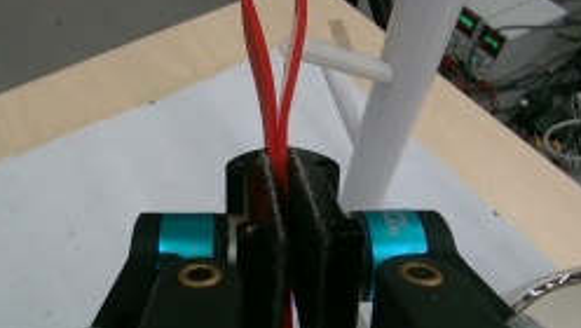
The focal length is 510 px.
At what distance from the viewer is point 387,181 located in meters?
0.233

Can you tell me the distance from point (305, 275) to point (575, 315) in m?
0.152

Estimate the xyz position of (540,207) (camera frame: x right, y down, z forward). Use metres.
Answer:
(0.147, 0.026, 0.324)

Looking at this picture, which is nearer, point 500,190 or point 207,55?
point 500,190

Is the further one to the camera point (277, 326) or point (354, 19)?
point (354, 19)

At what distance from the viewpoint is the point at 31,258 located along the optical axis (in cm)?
27.1

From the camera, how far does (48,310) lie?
0.833 feet

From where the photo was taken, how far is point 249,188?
0.333ft

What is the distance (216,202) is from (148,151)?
0.061 m

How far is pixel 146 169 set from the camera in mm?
316

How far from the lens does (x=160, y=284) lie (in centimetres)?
6.6

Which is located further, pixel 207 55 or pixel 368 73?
pixel 207 55

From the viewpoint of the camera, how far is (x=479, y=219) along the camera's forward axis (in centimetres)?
31.1

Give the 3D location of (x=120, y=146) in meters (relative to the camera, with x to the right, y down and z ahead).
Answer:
(-0.113, -0.012, 0.326)

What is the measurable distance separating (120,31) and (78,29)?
0.400 feet

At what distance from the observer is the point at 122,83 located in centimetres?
38.7

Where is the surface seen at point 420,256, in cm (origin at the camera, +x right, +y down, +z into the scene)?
(1.9, 1.4, 7.7)

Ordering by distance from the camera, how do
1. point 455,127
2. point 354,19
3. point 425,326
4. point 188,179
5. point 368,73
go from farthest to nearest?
point 354,19
point 455,127
point 188,179
point 368,73
point 425,326

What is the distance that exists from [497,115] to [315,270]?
4.359ft

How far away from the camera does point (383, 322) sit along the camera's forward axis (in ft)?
0.235

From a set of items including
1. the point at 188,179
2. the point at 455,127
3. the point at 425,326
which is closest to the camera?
the point at 425,326

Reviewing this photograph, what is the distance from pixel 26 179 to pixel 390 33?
0.243 m

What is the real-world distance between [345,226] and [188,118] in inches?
11.08
